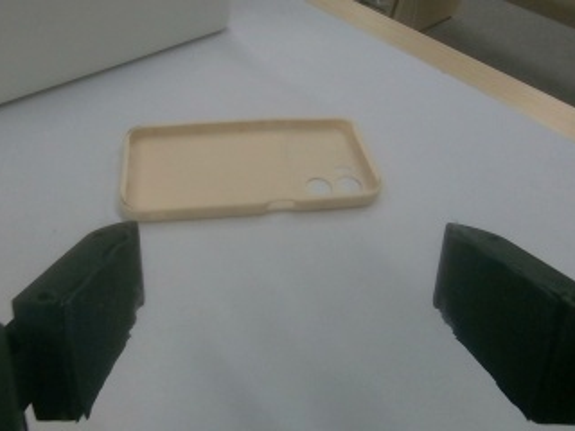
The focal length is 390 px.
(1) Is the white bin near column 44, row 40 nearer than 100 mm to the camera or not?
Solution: No.
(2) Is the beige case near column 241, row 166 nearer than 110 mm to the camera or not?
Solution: No.
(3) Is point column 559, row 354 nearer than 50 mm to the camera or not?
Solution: No.
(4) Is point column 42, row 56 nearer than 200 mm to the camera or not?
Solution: No.
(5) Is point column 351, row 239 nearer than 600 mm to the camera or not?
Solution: Yes.
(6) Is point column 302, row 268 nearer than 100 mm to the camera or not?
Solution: No.
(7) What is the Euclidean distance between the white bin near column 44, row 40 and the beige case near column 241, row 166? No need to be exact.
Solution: 172 mm.
